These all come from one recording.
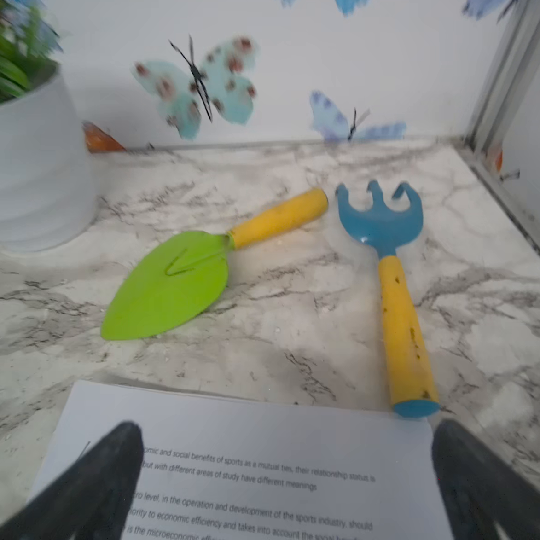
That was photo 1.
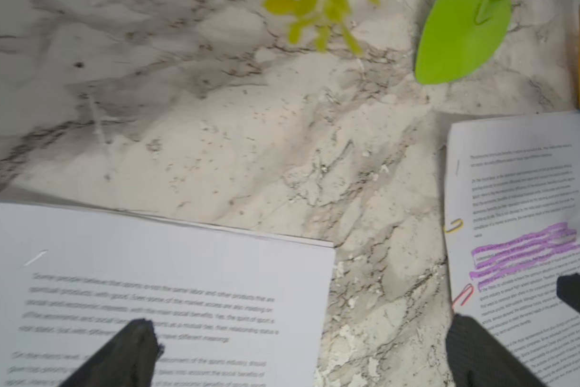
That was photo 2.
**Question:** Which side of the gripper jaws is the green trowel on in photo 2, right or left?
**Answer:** right

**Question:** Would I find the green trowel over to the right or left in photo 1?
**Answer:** left

